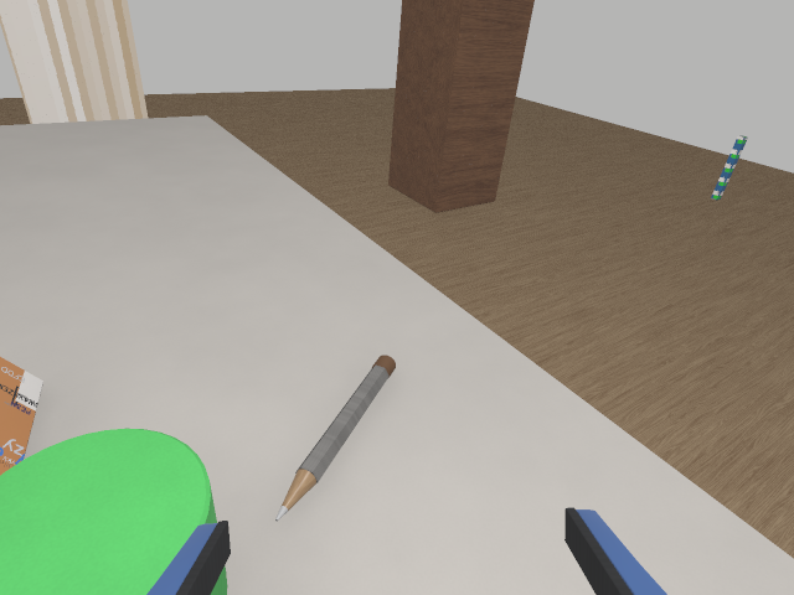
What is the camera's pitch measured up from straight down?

58 degrees

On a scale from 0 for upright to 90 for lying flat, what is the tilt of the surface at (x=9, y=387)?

34 degrees

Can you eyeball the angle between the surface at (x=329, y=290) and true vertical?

90 degrees

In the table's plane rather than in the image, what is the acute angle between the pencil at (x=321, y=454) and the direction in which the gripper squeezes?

66 degrees

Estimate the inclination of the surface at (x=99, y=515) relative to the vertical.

90 degrees

